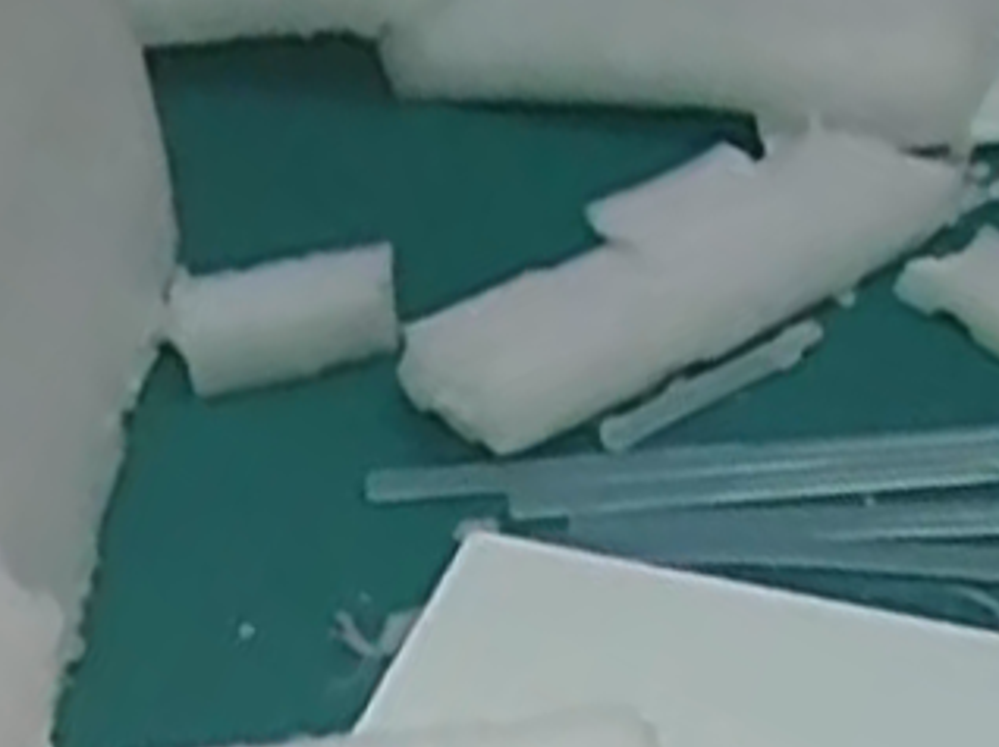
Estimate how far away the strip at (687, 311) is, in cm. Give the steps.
Endpoints: (433, 415), (961, 162)
True size ≈ 15.7 cm
Size in the image = √((961 - 433)² + (415 - 162)²) = 585 px
Focal length ≈ 2220 px
Depth = focal length × true size / size in the image = 2220 × 15.7 / 585 = 59.6 cm
